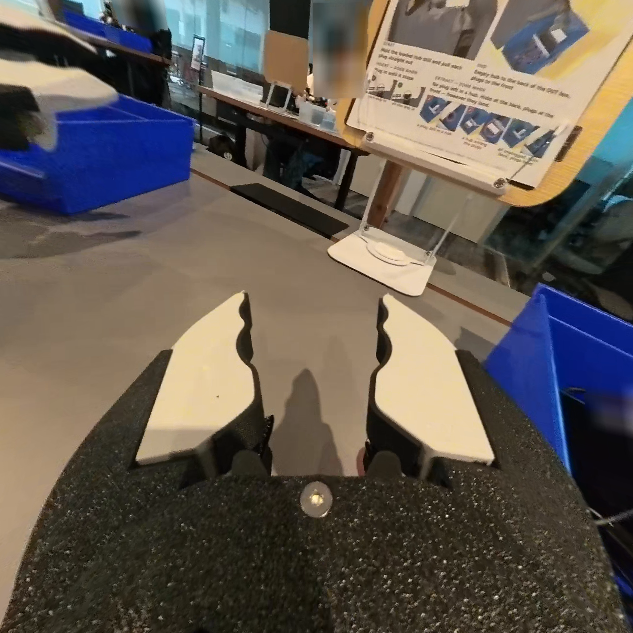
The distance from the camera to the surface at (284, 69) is 163 centimetres.
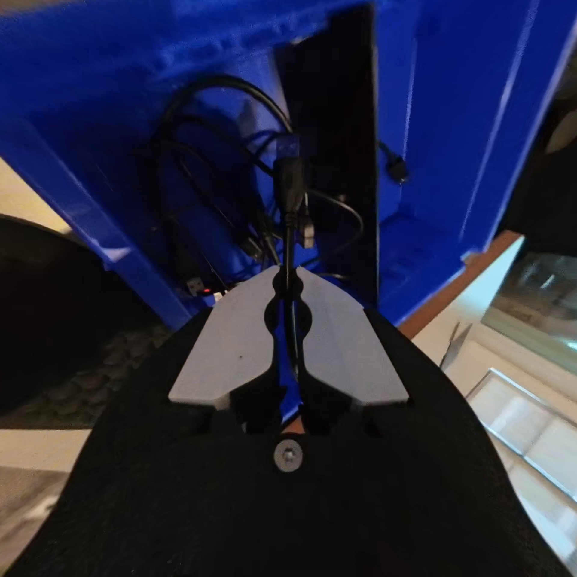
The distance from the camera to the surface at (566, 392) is 287 centimetres.
